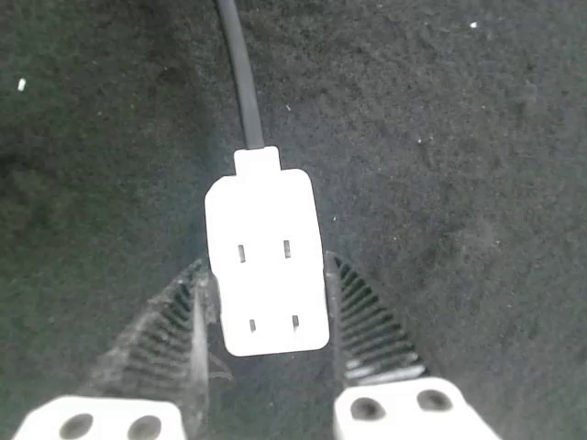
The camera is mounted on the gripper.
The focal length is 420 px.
Prompt: Checking: how far is the white rectangular plastic outlet block at column 267, row 266 from my camera right now? Tell me briefly.
Response: It's roughly 0.121 m from the lens.

Prompt: Compute the depth of the black table at column 459, row 137 in camera coordinates. Tell me briefly.
Response: The black table at column 459, row 137 sits about 0.160 m away.

Prompt: Of the two, the surface at column 571, row 39 and the surface at column 84, row 364, which one is farther back? Tell me briefly.
Response: Farther: the surface at column 571, row 39

